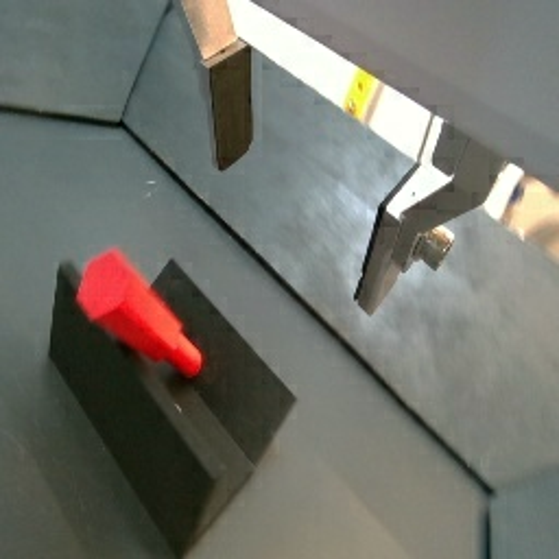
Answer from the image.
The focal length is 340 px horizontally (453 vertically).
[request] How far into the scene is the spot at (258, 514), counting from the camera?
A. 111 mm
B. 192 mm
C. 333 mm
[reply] B. 192 mm
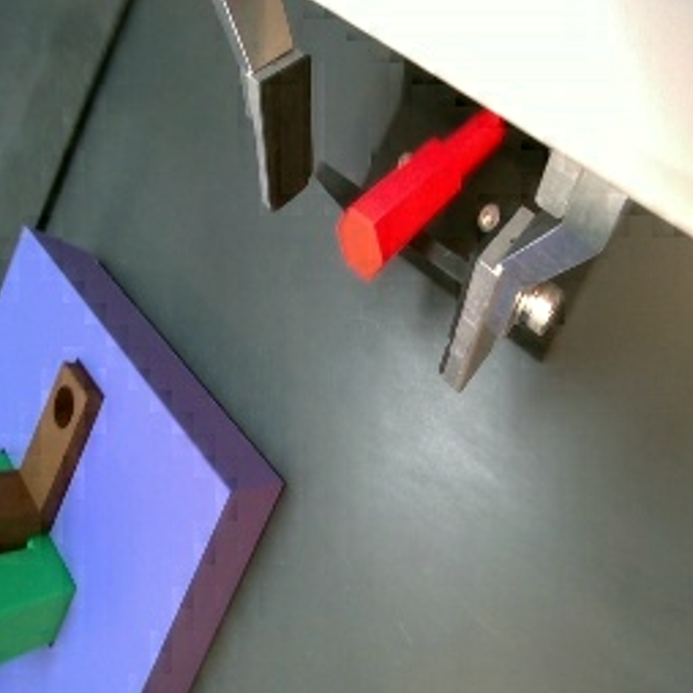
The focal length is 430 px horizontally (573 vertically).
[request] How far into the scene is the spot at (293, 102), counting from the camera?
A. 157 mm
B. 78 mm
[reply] A. 157 mm
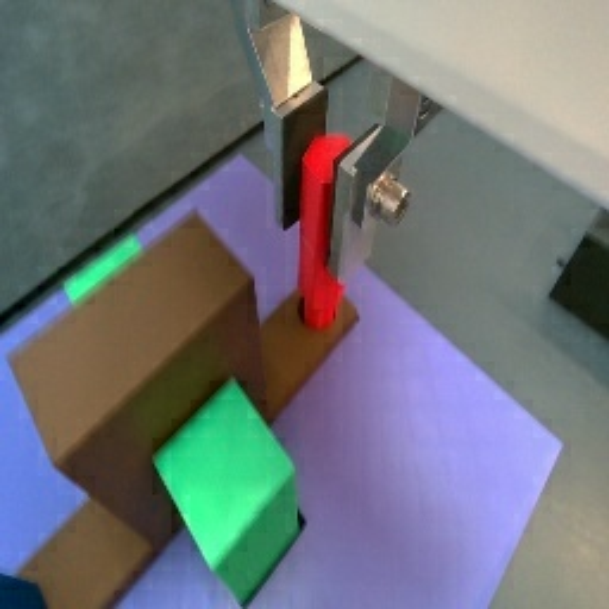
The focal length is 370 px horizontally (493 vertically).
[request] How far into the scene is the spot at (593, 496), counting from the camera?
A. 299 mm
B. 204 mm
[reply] B. 204 mm
